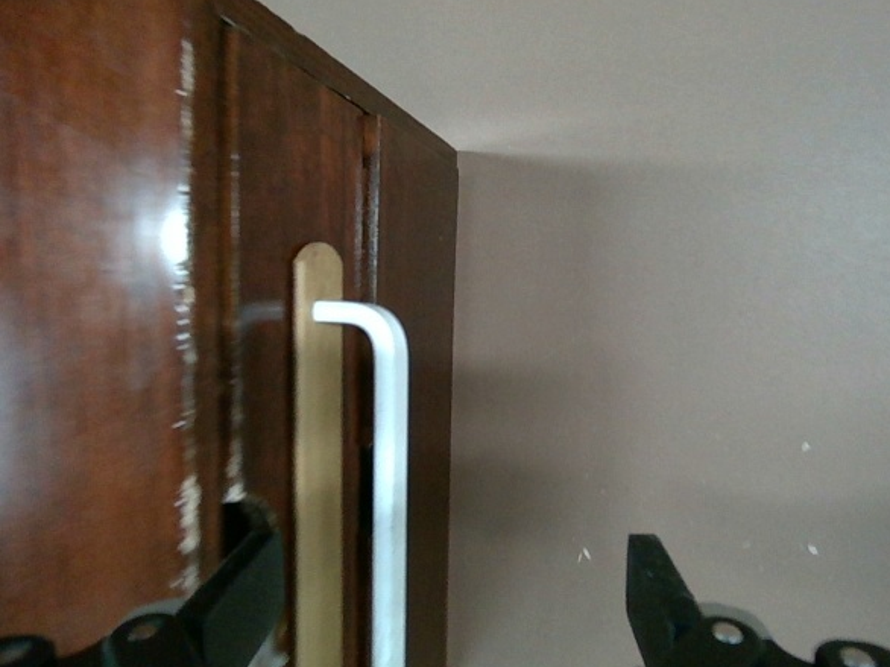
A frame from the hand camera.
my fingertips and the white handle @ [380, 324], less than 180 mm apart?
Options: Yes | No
Yes
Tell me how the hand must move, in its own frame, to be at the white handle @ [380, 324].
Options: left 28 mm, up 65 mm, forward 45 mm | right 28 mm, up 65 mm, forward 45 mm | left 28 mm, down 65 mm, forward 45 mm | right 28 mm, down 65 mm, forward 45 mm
left 28 mm, up 65 mm, forward 45 mm
